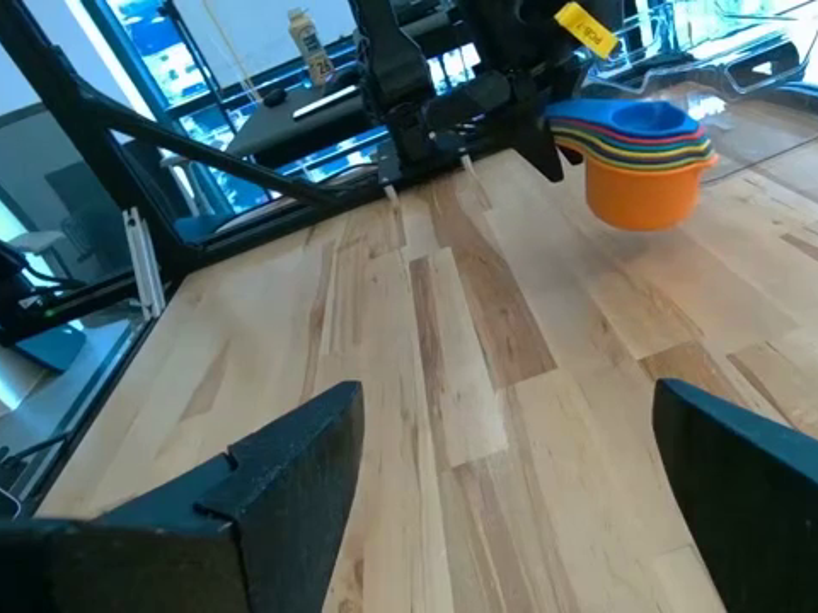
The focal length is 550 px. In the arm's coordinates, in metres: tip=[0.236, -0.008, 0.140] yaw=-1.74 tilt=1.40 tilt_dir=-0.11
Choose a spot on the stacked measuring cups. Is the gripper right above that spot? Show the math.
Stacked measuring cups: pixel (641, 157)
Where the gripper would land: below the picture
Offset right in the picture ~ 0.092 m
Offset up in the picture ~ 0.277 m
Picture right, in the arm's axes = (cos(yaw), sin(yaw)) = (cos(-1.74), sin(-1.74)) = (-0.168, -0.986)
Picture up, in the arm's axes = (-sin(yaw), cos(yaw)) = (0.986, -0.168)
Move = offset right * picture right + offset up * picture up = 0.092 * (-0.168, -0.986) + 0.277 * (0.986, -0.168) = (0.258, -0.137) m
Target = tip + move = (0.236, -0.008) + (0.258, -0.137) = (0.494, -0.145) m
Length of the move = sqrt(0.258**2 + (-0.137)**2) = 0.292 m
Lined up (within 0.02 m)? 0.292 >= 0.02, so no
